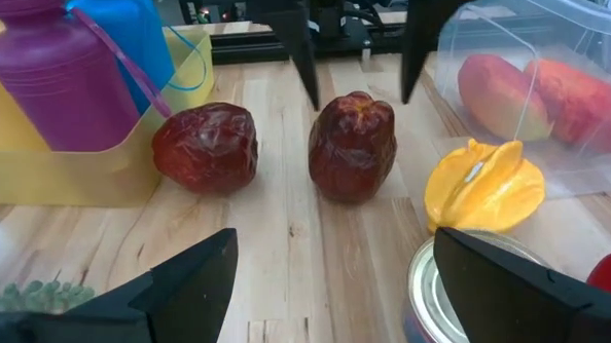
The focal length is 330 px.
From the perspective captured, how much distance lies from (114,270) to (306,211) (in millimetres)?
151

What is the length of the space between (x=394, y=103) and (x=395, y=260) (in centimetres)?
22.1

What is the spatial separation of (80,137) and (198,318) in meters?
0.235

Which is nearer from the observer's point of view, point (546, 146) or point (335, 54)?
point (546, 146)

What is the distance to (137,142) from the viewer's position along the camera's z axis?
0.269m

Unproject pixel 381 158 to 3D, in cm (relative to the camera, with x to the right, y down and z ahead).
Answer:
(5.7, -1.0, 25.1)

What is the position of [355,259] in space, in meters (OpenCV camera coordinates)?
(0.037, 0.064, 0.242)

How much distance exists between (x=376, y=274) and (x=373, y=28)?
1.342 ft

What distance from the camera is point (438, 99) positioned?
40.2 centimetres

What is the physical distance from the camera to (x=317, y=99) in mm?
241

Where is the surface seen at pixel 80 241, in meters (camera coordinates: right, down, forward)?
(-0.181, 0.057, 0.268)

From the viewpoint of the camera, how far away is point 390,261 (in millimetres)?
238

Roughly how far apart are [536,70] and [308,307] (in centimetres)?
23.6

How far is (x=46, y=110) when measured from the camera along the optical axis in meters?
0.233

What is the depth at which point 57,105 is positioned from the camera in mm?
232

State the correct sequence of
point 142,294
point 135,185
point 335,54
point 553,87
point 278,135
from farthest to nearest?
1. point 335,54
2. point 278,135
3. point 135,185
4. point 553,87
5. point 142,294

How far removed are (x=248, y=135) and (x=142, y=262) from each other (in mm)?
127

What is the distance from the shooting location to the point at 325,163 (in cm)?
25.7

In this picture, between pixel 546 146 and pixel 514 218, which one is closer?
pixel 514 218

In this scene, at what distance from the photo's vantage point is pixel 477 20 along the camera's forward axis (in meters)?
0.299

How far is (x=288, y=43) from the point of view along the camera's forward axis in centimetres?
21.1

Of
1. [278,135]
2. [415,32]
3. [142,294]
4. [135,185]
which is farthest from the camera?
[278,135]

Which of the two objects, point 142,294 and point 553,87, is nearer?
point 142,294
